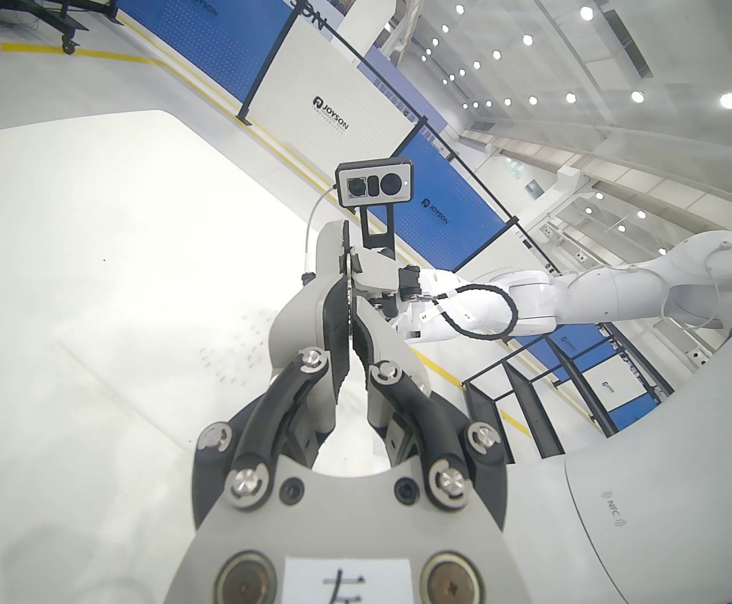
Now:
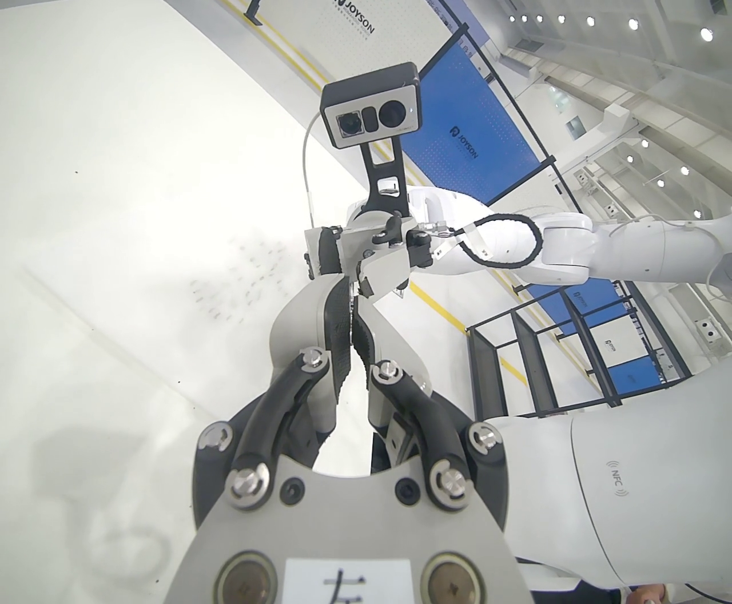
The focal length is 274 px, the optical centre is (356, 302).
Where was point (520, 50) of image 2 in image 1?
[475, 131]
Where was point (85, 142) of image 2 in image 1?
[112, 235]
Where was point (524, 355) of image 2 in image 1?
[523, 405]
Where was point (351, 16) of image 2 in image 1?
[328, 116]
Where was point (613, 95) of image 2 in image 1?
[563, 158]
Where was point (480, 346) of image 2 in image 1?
[478, 401]
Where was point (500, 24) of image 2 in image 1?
[455, 112]
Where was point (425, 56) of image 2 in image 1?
[393, 145]
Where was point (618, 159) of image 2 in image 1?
[578, 212]
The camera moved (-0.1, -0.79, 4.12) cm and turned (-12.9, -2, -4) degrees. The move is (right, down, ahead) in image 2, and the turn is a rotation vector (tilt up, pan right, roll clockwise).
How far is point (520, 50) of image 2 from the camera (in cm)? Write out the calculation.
Match in image 1: (475, 131)
Lens distortion: too large to triangulate
Depth: about 477.1 cm
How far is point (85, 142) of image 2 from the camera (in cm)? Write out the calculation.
Match in image 1: (112, 235)
Lens distortion: too large to triangulate
Depth: about 23.7 cm
